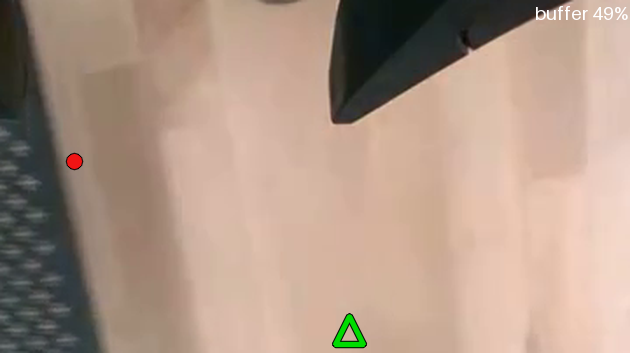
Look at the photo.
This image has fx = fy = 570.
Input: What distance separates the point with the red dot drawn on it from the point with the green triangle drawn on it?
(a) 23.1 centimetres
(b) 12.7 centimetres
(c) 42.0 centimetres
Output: a
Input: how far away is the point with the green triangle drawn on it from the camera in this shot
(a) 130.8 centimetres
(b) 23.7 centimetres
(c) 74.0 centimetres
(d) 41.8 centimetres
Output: d
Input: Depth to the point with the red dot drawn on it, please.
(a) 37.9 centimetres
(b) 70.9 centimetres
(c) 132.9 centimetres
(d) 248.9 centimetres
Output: a
